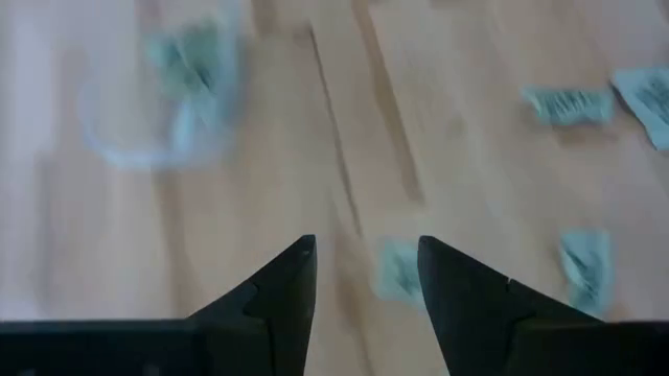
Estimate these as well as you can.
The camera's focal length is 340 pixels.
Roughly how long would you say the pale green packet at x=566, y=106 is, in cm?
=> 4.5
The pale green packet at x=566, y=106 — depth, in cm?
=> 20.3
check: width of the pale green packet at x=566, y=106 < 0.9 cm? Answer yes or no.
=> No
